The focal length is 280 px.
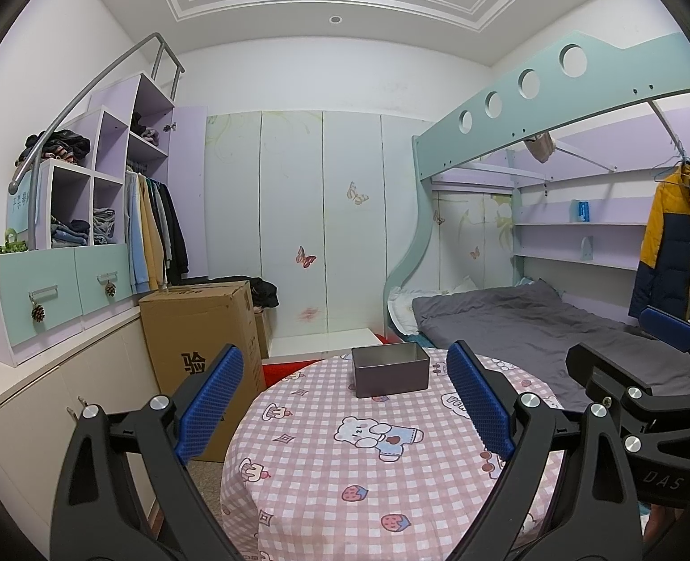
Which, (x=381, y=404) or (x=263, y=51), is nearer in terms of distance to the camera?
(x=381, y=404)

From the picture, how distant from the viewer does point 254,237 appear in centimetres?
159.3

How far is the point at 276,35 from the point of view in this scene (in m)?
1.392

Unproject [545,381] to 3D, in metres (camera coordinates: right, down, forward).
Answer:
(0.682, 0.353, 0.716)

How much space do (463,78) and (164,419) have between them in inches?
102.56

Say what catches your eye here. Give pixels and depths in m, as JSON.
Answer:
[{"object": "round table", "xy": [326, 498], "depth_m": 0.251}, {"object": "dark grey rectangular tin box", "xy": [391, 369], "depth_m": 0.477}]

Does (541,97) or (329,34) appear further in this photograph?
(329,34)

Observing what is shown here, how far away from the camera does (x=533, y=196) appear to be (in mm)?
1690

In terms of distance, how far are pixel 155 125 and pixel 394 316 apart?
1.985 m

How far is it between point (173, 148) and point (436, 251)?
73.26 inches

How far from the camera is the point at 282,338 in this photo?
5.502 ft

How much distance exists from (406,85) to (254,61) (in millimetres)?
1127

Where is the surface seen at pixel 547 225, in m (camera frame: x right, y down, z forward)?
(1.445, -0.376, 1.562)

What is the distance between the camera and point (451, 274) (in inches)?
73.10

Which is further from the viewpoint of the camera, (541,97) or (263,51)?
(263,51)

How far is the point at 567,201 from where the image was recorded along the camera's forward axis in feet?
4.388

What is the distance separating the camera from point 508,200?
187.3cm

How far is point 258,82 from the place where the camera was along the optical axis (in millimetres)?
1451
